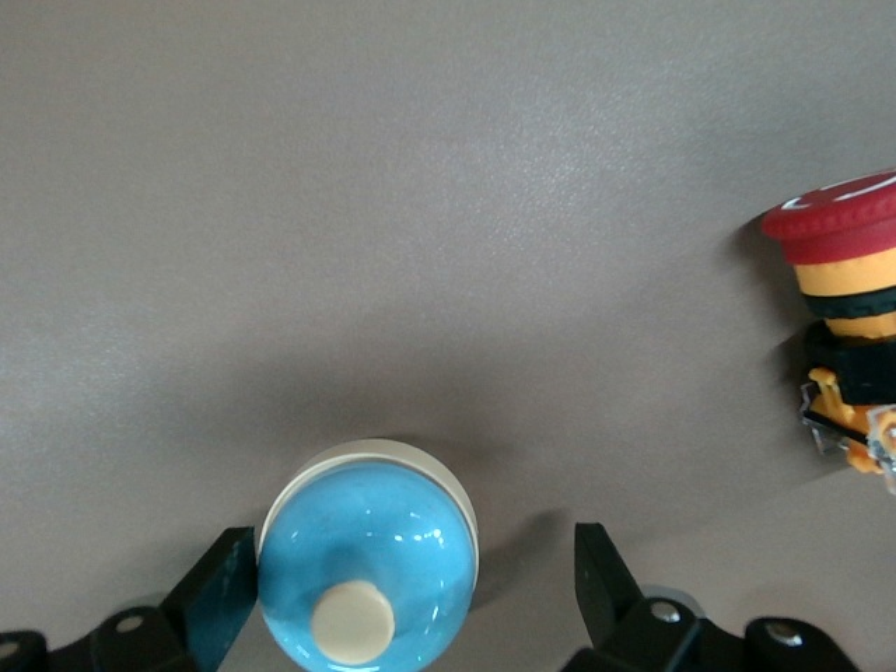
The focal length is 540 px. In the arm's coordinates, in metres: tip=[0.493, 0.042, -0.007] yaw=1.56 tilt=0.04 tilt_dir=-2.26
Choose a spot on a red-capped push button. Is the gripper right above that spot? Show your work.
Red-capped push button: at (849, 322)
Going straight down, the gripper lands at: (415, 535)
Gap right in the picture ≈ 0.110 m
Gap up in the picture ≈ 0.064 m
Picture right, in the arm's axes = (cos(yaw), sin(yaw)) = (cos(1.56), sin(1.56)) = (0.011, 1.000)
Picture up, in the arm's axes = (-sin(yaw), cos(yaw)) = (-1.000, 0.011)
Move = gap right · picture right + gap up · picture up = 0.110 · (0.011, 1.000) + 0.064 · (-1.000, 0.011) = (-0.063, 0.111) m
New position = tip + move = (0.493, 0.042) + (-0.063, 0.111) = (0.430, 0.153) m
Distance to move = √((-0.063)² + 0.111²) = 0.128 m
Lined up (within 0.02 m)? 0.128 ≥ 0.02, so no
